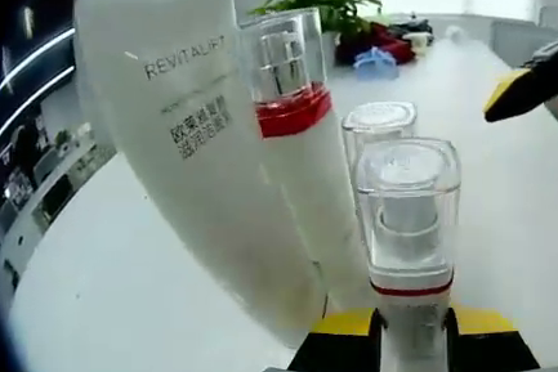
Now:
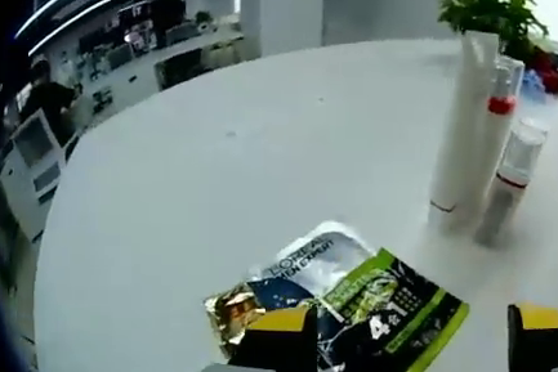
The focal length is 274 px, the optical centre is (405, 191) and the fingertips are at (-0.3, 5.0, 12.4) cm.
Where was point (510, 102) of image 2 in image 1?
[316, 98]
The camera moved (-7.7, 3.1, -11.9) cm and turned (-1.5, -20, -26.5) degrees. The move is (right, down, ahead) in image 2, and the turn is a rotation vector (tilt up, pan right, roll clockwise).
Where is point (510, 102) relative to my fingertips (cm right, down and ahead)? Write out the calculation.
Same point in image 1: (316, 98)
Lens distortion: too large to triangulate
Depth by eye ≈ 22.8 cm
Right of the camera ≈ 9.6 cm
Down from the camera ≈ -8.2 cm
From the fingertips = (right, down, depth) - fingertips = (9.6, -8.2, 22.8) - (-0.3, 5.0, 12.4) = (9.9, -13.2, 10.4) cm
Between the fingers? no
